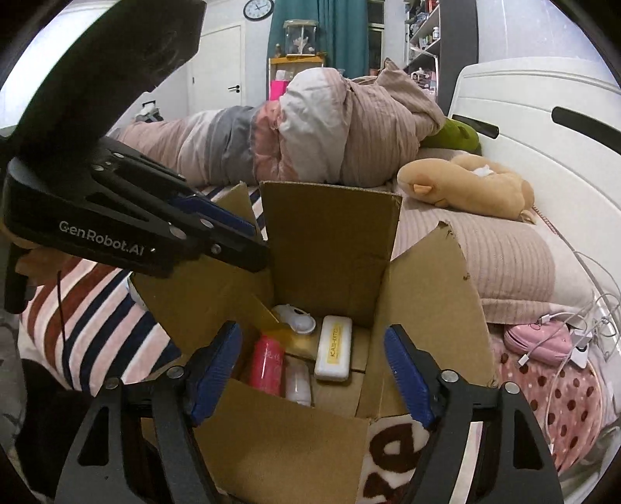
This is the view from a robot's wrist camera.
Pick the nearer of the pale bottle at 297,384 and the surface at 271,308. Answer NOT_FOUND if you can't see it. The pale bottle at 297,384 is closer to the camera.
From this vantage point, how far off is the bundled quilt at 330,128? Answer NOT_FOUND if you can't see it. 49.9 centimetres.
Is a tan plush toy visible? Yes.
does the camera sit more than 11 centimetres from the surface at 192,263 Yes.
